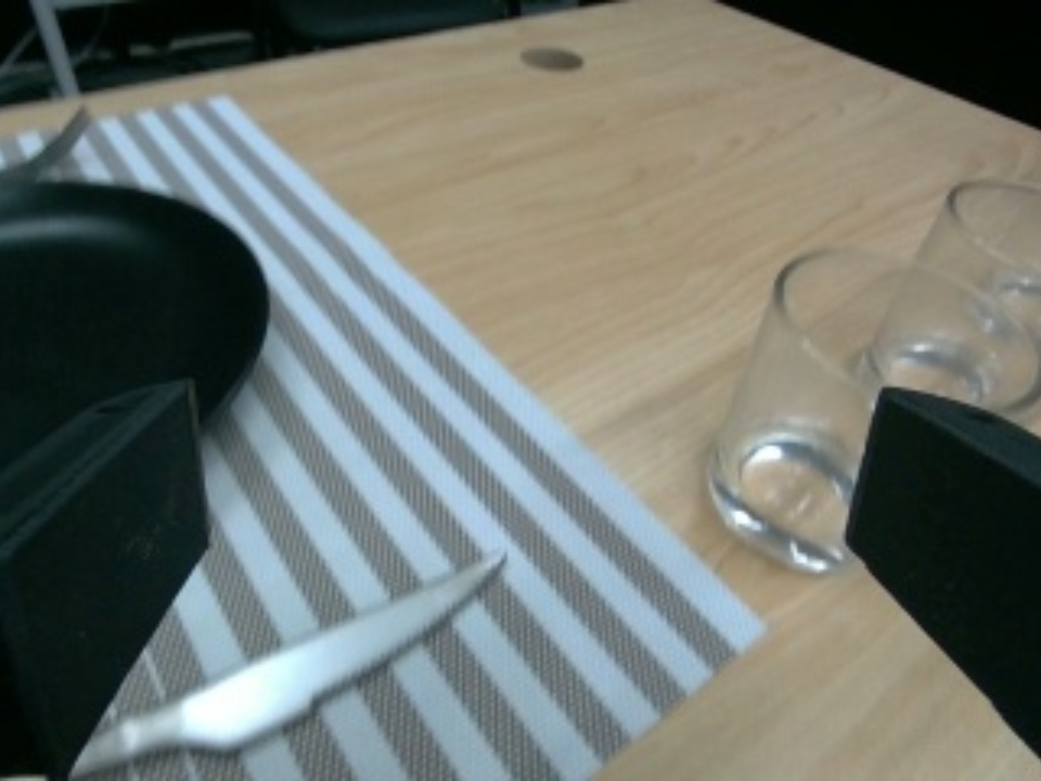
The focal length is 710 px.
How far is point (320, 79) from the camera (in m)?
0.501
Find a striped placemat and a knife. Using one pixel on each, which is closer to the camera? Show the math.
Striped placemat: pixel (392, 463), depth ≈ 25.7 cm
Knife: pixel (219, 717), depth ≈ 18.7 cm
Compare the depths: 18.7 < 25.7
Closer: knife
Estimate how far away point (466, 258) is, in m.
0.352
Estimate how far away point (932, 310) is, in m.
0.223
